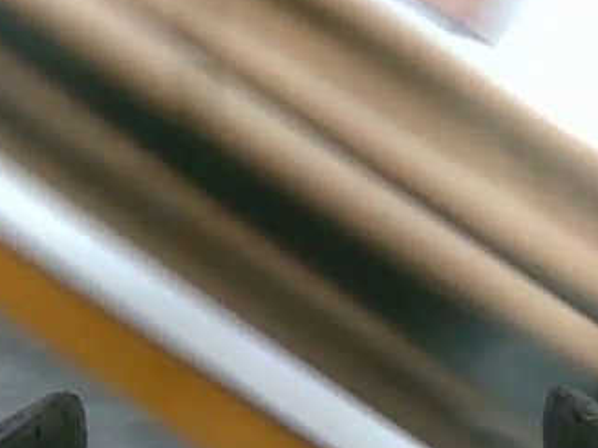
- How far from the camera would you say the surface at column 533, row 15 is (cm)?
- That's 24.1 cm.
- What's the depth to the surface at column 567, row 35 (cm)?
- Close to 24.0 cm.
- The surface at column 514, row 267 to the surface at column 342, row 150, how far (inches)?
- About 2.5 in, straight-line.
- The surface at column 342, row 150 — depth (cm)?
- It's roughly 24.9 cm from the lens.
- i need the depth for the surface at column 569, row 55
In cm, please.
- 24.0 cm, roughly.
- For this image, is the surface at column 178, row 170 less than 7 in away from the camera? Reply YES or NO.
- NO
